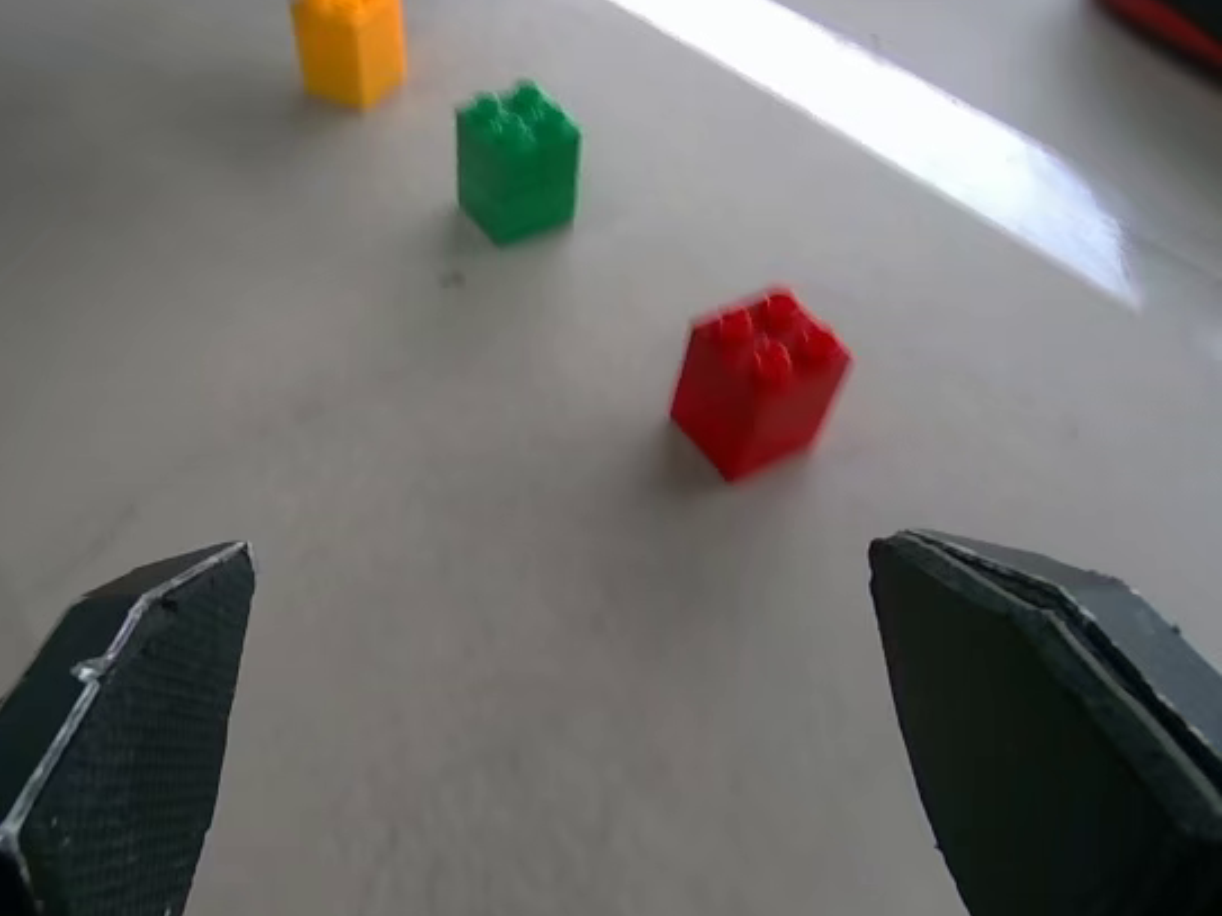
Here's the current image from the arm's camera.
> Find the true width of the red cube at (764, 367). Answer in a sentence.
The span of the red cube at (764, 367) from edge to edge is 0.044 meters.
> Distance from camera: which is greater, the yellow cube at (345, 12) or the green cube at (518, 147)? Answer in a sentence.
Of the yellow cube at (345, 12) and the green cube at (518, 147), the more remote from the camera is the yellow cube.
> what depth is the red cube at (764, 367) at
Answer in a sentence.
The camera is separated from the red cube at (764, 367) by 0.215 meters.
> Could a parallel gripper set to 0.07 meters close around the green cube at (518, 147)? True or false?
True.
